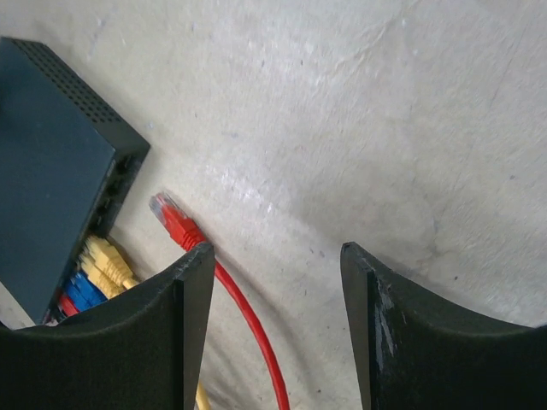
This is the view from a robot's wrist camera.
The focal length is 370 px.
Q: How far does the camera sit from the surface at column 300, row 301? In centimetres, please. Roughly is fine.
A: 19
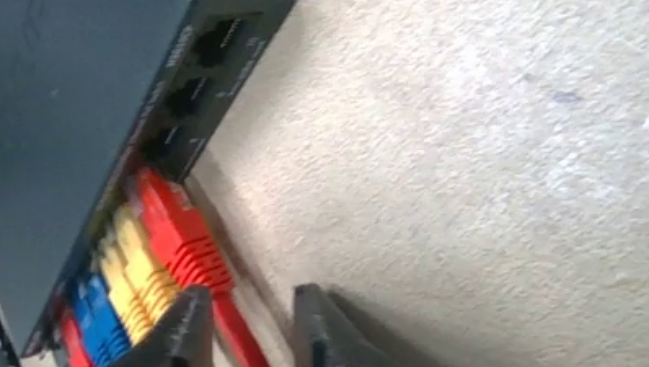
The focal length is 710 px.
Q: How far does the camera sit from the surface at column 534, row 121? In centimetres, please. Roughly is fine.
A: 11
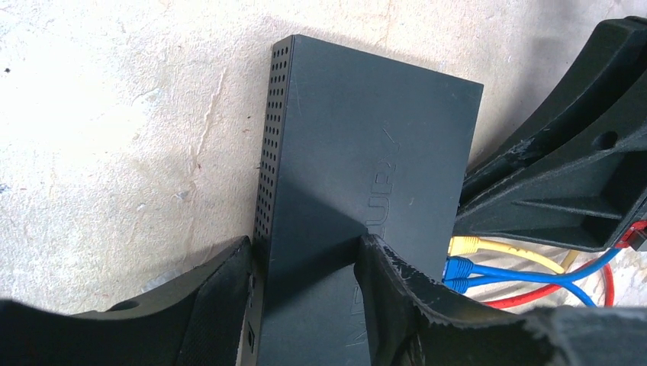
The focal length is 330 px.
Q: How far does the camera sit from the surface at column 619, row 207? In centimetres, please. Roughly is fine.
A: 16
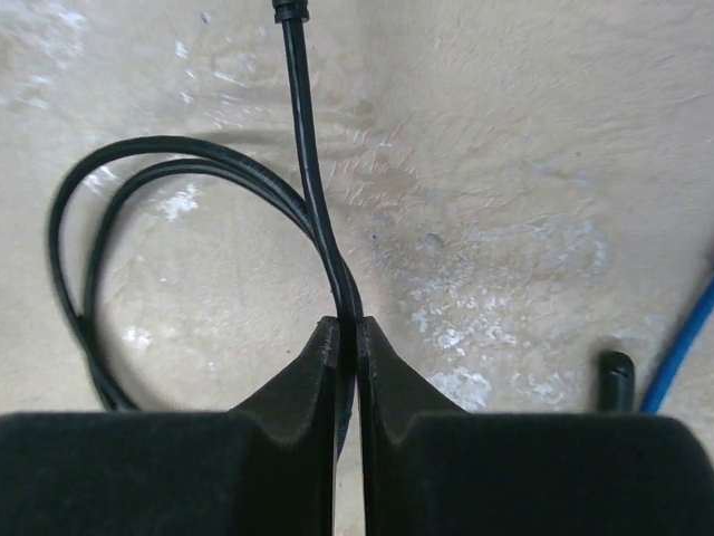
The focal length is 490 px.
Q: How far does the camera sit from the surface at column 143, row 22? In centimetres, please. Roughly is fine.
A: 17
